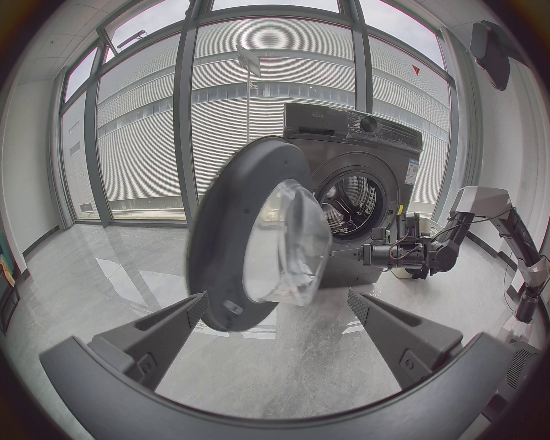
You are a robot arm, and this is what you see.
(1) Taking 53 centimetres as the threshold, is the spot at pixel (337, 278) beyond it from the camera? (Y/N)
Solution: Y
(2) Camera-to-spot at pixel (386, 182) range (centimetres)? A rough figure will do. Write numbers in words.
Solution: fifty centimetres
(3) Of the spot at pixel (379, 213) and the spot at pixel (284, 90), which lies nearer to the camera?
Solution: the spot at pixel (379, 213)
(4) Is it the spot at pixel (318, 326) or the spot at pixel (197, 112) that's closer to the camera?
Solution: the spot at pixel (318, 326)
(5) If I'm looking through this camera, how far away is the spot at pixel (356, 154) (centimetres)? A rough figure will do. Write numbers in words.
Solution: forty-six centimetres
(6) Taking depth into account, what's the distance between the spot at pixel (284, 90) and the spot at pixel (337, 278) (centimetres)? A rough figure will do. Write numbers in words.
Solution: one hundred thirty-seven centimetres
